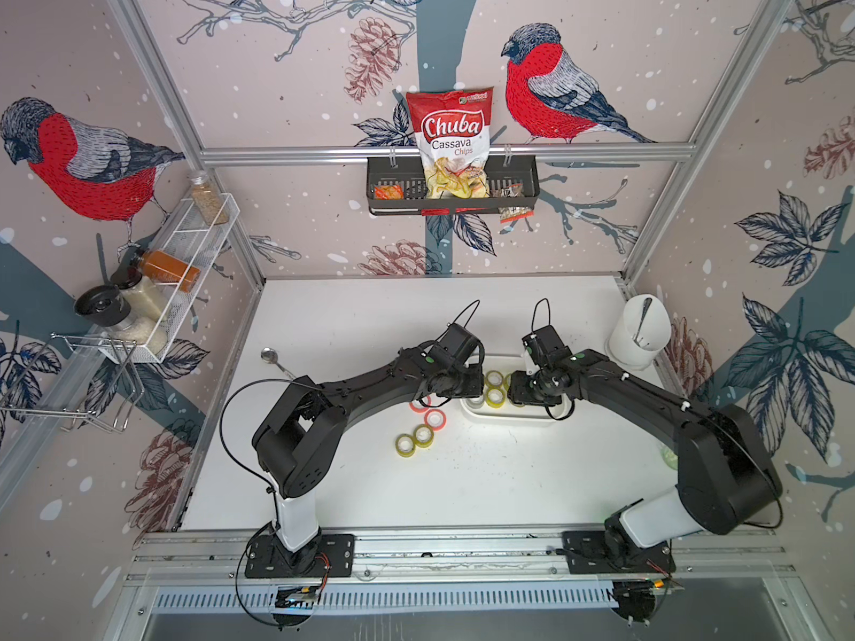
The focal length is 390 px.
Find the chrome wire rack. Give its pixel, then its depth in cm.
(77, 378), 59.3 cm
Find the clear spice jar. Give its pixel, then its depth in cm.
(210, 196), 85.8 cm
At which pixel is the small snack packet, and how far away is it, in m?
(505, 215), 0.912 m
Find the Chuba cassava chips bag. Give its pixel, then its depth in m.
(451, 127), 0.820 m
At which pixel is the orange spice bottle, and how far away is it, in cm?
(156, 265), 72.0 cm
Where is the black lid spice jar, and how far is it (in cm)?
(109, 307), 58.4 cm
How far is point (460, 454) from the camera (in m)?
0.87
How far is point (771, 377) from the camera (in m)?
0.77
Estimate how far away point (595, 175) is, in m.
1.04
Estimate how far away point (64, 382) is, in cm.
58.3
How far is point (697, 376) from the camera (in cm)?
97.5
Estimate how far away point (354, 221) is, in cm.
112.2
